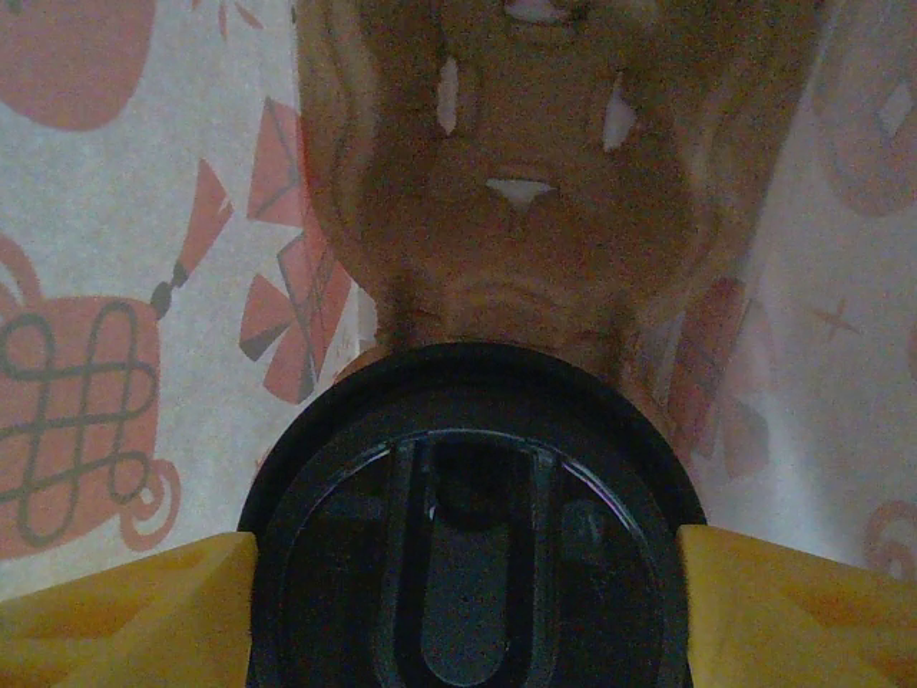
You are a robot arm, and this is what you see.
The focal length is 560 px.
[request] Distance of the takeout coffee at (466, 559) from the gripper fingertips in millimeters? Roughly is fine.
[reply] 9 mm
